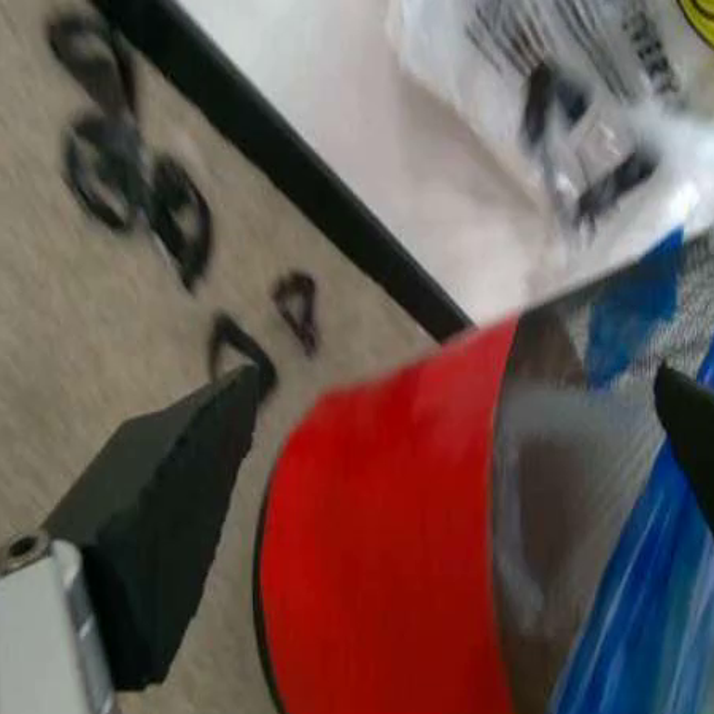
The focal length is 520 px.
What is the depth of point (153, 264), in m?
0.378
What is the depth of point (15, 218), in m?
0.315
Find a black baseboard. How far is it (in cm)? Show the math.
Pixel: (323, 191)
Endpoints: (267, 176), (303, 140)
Apparent span = √((303 − 267)² + (176 − 140)²) = 51 px
Actual span ≈ 4.5 cm
Depth = focal length × actual span / apparent span = 520 × 4.5 / 51 = 45.9 cm
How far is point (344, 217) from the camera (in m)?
0.509
